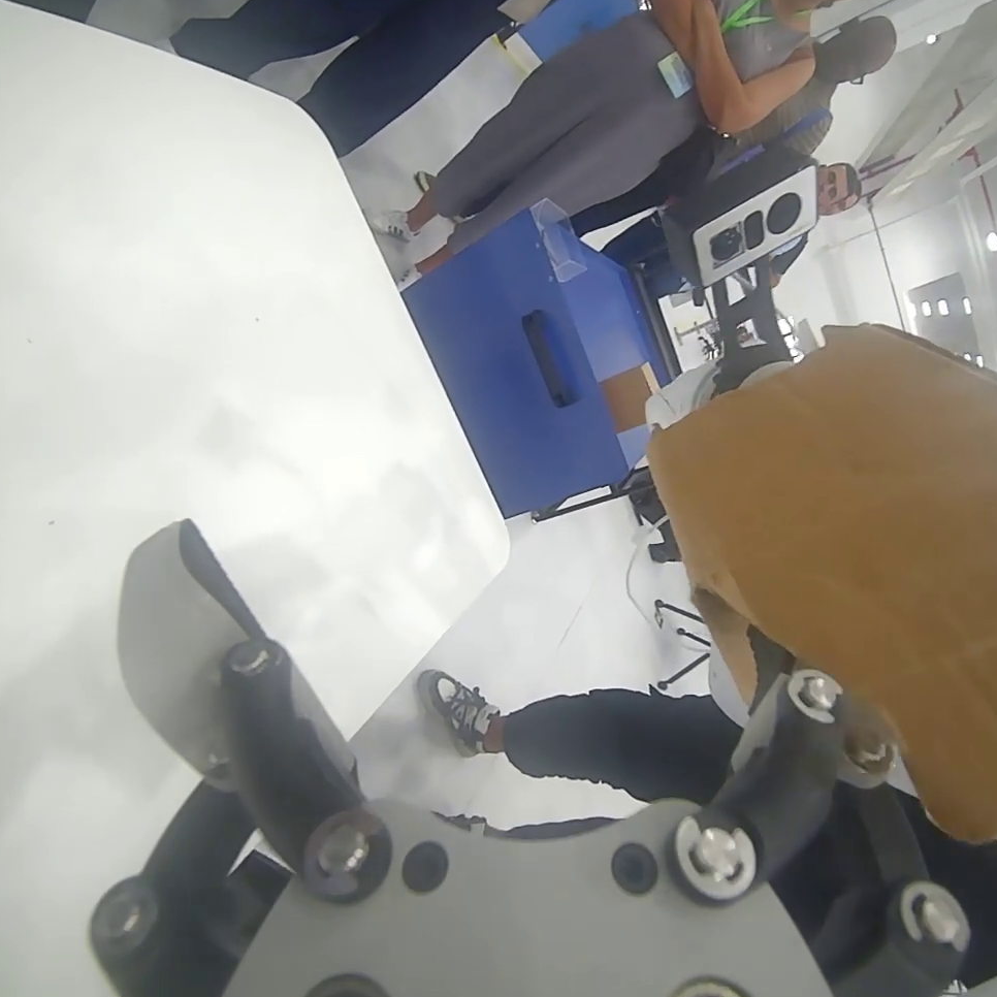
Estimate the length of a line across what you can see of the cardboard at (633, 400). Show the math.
True size ≈ 8.2 cm
Edge pixels: (624, 372), (642, 423)
Size in pixels = √((642 - 624)² + (423 - 372)²) = 54 px
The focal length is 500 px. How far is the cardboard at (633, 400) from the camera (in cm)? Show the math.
Depth = focal length · true size / size in pixels = 500 · 8.2 / 54 = 75.9 cm
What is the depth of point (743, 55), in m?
1.130
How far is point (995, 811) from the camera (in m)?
0.082
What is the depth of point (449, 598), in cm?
54.0
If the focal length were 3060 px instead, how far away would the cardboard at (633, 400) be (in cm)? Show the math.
Depth = focal length · true size / size in pixels = 3060 · 8.2 / 54 = 464.7 cm
